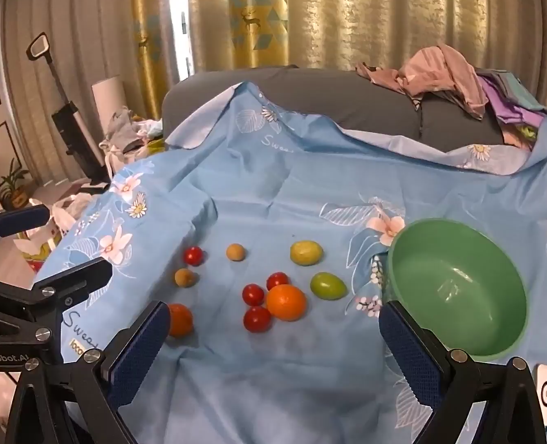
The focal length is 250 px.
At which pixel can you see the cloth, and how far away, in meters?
[277, 399], 0.190 meters

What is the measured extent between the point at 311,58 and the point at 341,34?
0.17 metres

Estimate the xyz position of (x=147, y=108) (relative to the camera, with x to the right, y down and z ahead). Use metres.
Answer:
(-0.674, -0.614, 1.127)

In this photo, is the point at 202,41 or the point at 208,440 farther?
the point at 202,41

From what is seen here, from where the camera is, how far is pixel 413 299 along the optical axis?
28.4 centimetres

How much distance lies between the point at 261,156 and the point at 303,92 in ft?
0.69

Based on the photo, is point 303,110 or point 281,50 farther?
point 281,50

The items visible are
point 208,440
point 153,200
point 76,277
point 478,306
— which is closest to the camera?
point 76,277

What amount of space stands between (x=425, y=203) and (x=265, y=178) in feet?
1.06

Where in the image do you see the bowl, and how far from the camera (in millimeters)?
(457, 288), 283 millimeters

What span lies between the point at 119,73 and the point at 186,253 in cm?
124.3

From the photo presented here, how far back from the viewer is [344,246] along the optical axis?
368 millimetres

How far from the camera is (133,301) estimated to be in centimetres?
30.1

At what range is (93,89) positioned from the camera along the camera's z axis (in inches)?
33.30

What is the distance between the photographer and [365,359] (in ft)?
0.69

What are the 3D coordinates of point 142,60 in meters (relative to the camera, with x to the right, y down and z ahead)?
(-0.643, -0.799, 0.927)

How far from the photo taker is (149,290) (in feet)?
0.94

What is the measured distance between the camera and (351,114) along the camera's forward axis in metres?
0.58

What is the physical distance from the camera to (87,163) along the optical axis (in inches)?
44.23
